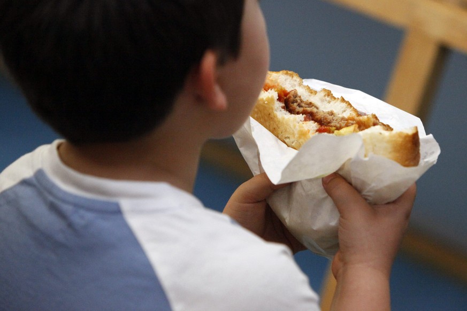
What is the distance between the camera and the spot at (58,75)? (in meters) Round it. Digits only. 0.44
Tell me: the toasted bun at (322,122) or the spot at (142,157), which is nearer the camera? spot at (142,157)
Compute the depth of the crumpled paper at (327,161) in camera coordinates. (in meters) Round it. Digits only. 0.56
depth of the spot at (36,175)
(in meters) Round it. Digits only. 0.48
Estimate the camera's range to the spot at (209,11). (in meters) Round it. Digits only. 0.45
How far apart are the crumpled paper at (327,161) and the toasted bun at (322,122) in real space, point to point? (in meters) Round it. Digits only. 0.08
